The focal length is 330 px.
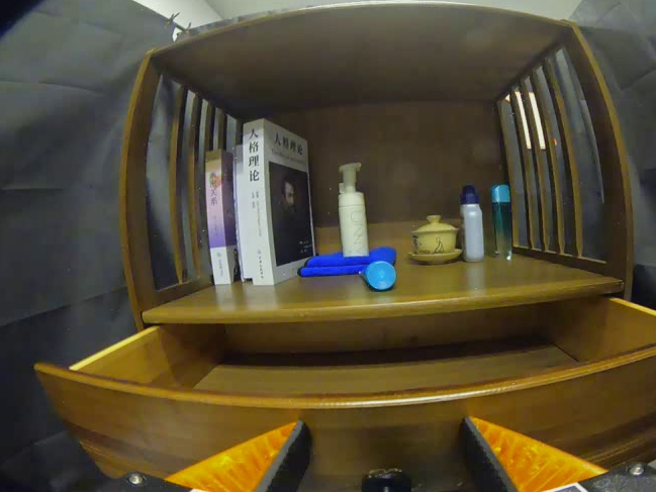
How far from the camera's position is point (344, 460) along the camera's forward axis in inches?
5.02

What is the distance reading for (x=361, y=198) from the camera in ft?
1.763

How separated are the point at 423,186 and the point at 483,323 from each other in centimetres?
32.8

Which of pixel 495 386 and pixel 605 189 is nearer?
pixel 495 386

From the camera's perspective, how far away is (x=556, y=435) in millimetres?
112

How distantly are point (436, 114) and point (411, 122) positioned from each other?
0.182 feet

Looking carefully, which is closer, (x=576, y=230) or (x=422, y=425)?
(x=422, y=425)

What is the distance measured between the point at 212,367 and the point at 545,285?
1.425ft

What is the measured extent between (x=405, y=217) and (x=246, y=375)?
0.430 meters

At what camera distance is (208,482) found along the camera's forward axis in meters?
0.077

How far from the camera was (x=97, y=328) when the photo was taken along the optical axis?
2.468ft

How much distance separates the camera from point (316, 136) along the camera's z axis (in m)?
0.641

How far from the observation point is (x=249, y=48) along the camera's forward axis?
14.34 inches

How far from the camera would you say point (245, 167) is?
17.73 inches

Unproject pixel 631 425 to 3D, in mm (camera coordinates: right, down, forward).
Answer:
(176, 118, 102)

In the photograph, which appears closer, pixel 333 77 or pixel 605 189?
pixel 605 189

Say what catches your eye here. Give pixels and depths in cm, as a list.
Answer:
- blue cylinder (378, 275): 34.3 cm
- wooden cabinet (370, 58): 42.0 cm
- white pump bottle (352, 212): 52.8 cm
- table (431, 294): 30.8 cm
- teal bottle (500, 219): 50.6 cm

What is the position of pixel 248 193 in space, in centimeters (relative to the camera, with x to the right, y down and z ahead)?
(-11.3, -8.6, 45.3)
